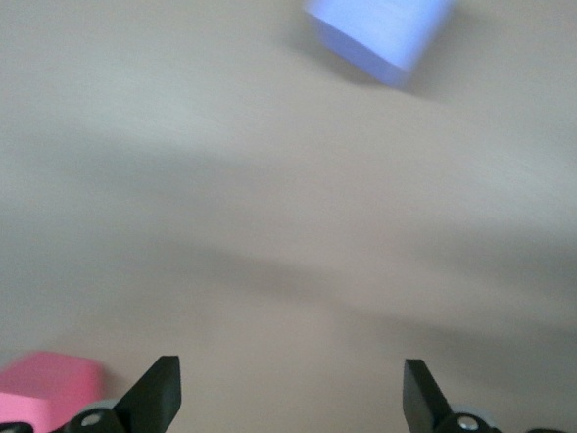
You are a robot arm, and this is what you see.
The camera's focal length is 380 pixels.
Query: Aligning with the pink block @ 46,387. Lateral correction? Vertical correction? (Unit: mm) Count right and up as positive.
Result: -202, -69
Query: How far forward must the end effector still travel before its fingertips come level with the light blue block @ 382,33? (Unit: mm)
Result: 56
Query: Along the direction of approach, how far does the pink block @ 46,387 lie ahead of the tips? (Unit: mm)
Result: 126
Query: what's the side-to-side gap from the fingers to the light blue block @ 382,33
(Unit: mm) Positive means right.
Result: +46
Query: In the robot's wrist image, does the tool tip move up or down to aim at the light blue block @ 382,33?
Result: up
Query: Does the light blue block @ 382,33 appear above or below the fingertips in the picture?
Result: above
